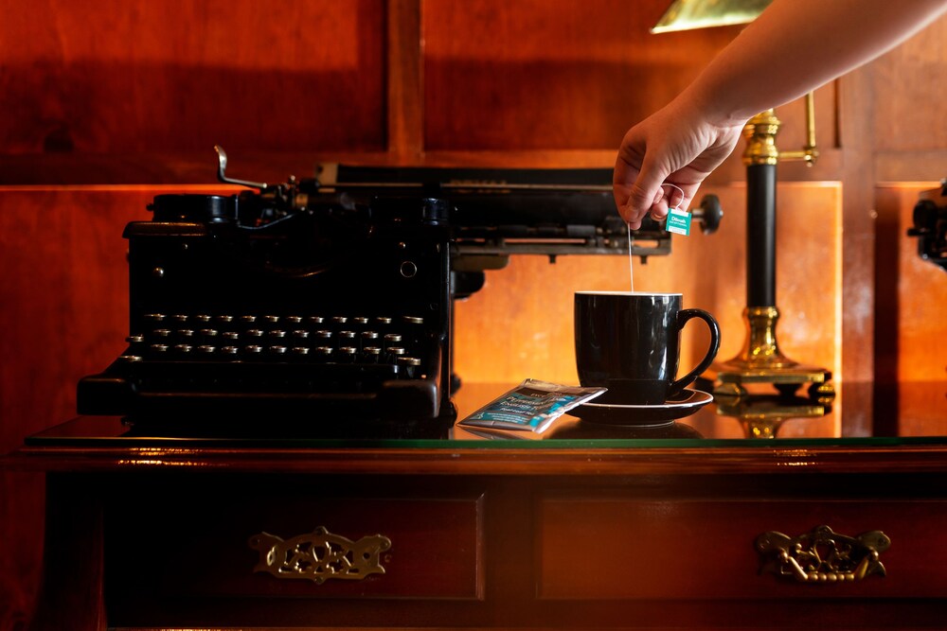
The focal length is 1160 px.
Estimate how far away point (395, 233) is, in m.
1.014
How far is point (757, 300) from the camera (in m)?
1.277
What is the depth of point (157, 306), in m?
1.025
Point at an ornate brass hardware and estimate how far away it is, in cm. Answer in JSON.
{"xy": [319, 556], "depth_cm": 91.6}
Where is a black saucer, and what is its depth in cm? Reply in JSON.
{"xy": [644, 411], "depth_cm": 99.4}
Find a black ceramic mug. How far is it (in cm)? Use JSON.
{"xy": [635, 344], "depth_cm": 101.8}
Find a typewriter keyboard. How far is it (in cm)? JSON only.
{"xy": [283, 339], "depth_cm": 100.6}
